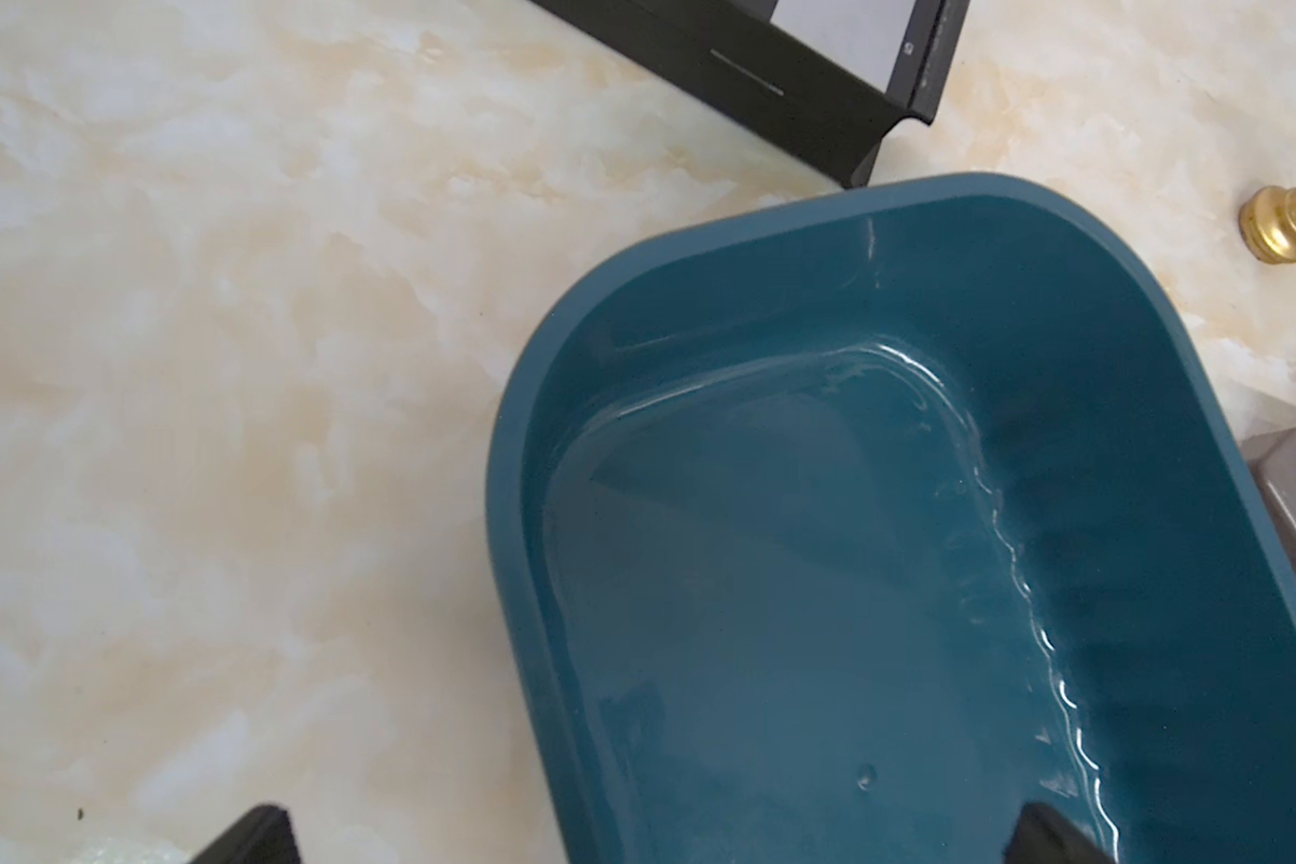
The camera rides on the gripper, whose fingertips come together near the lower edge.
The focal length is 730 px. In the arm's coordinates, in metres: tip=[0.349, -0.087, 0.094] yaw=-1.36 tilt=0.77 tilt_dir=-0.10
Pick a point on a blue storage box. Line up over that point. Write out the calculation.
Blue storage box: pixel (897, 581)
Where the gripper would land: (560, 756)
Gap right in the picture ~ 0.092 m
Gap up in the picture ~ 0.039 m
Picture right, in the arm's axes = (cos(yaw), sin(yaw)) = (cos(-1.36), sin(-1.36)) = (0.209, -0.978)
Picture up, in the arm's axes = (-sin(yaw), cos(yaw)) = (0.978, 0.209)
Move = gap right * picture right + gap up * picture up = 0.092 * (0.209, -0.978) + 0.039 * (0.978, 0.209) = (0.057, -0.082) m
New position = tip + move = (0.349, -0.087) + (0.057, -0.082) = (0.406, -0.169) m
Length of the move = sqrt(0.057**2 + (-0.082)**2) = 0.100 m
Lined up before moving (within 0.02 m)? 0.100 >= 0.02, so no
